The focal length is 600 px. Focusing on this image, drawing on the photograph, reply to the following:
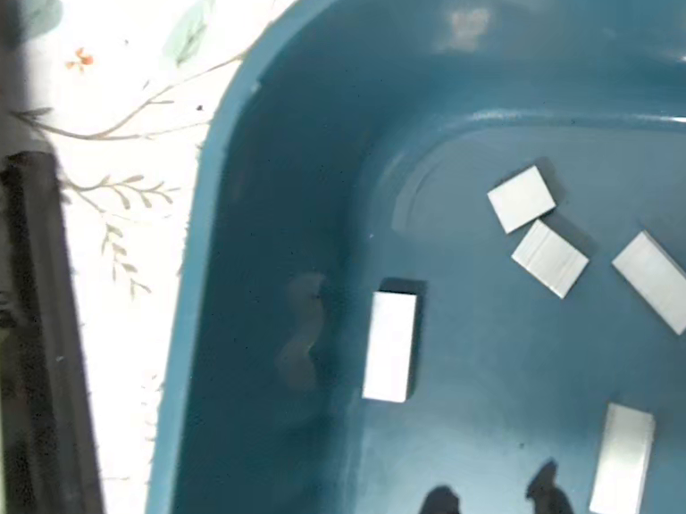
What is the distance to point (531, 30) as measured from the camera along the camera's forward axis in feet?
0.422

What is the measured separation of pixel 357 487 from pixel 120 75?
14.3cm

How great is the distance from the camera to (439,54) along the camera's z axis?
0.144m

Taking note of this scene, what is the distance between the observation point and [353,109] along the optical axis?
15.2 centimetres

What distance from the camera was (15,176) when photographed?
213mm

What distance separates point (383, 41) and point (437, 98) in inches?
1.42

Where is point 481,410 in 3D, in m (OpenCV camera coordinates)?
(0.038, 0.039, 0.166)

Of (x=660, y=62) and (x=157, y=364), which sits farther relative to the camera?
(x=157, y=364)

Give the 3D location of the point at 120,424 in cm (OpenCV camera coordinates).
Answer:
(-6.2, 4.5, 21.0)

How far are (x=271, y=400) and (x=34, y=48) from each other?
150 mm

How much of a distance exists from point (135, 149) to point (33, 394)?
72mm

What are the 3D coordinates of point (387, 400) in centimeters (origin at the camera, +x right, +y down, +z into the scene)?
(1.3, 3.6, 17.2)

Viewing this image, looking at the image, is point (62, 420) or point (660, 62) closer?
point (660, 62)

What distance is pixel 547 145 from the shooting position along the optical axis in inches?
6.35

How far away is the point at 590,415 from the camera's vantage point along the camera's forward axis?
6.14 inches

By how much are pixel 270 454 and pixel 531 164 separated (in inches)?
3.72

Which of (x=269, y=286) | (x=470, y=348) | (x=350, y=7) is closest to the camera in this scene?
(x=350, y=7)

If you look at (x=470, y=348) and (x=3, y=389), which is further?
(x=3, y=389)

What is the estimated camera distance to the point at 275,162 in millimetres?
137

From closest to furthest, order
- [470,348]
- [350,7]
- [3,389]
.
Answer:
[350,7], [470,348], [3,389]

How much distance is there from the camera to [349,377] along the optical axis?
176 millimetres

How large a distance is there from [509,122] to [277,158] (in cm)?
6.9

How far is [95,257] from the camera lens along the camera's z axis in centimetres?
21.5
